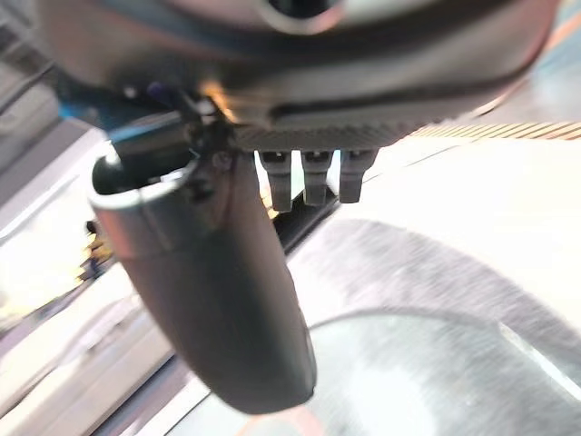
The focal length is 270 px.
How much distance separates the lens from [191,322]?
7.8cm

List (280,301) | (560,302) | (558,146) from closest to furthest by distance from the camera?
1. (280,301)
2. (560,302)
3. (558,146)

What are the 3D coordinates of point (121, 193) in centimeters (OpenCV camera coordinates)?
(-3.9, -0.8, 6.4)

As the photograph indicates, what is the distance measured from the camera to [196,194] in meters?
0.062

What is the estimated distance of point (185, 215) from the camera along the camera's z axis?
0.206 feet

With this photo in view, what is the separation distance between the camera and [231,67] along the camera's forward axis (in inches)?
1.93

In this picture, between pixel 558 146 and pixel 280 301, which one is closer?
pixel 280 301

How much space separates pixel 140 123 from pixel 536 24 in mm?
78

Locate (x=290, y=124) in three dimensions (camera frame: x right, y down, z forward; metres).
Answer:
(0.001, -0.022, 0.059)

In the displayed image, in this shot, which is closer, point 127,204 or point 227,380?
point 127,204

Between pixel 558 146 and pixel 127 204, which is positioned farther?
pixel 558 146

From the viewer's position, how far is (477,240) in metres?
0.523

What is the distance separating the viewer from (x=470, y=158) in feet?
2.426

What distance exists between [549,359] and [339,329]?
0.345 m

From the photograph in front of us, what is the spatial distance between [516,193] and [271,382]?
646 millimetres

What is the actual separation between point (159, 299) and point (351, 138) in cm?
6.6

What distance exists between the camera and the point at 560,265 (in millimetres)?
384

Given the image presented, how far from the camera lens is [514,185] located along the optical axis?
1.841ft

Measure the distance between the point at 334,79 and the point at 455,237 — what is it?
0.618m

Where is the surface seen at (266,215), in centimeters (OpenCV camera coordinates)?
(-0.7, -0.3, 8.3)

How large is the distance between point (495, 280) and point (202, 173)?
1.716 feet

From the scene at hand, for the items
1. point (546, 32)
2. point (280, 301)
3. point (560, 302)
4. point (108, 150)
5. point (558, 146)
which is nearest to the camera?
point (546, 32)

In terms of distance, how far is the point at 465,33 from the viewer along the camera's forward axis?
45 mm
